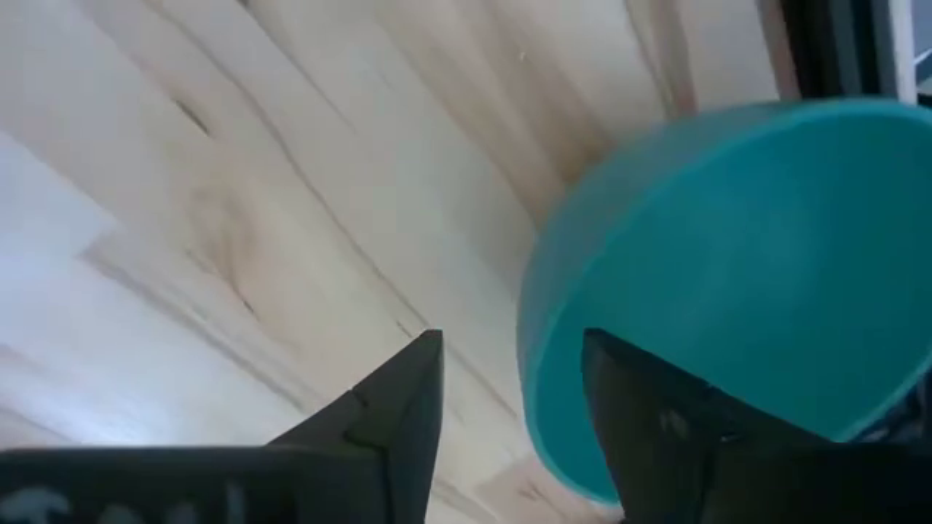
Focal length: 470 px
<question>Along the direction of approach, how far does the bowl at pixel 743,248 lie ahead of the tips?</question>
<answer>0.091 meters forward.</answer>
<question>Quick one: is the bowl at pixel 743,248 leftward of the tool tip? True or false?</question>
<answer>false</answer>
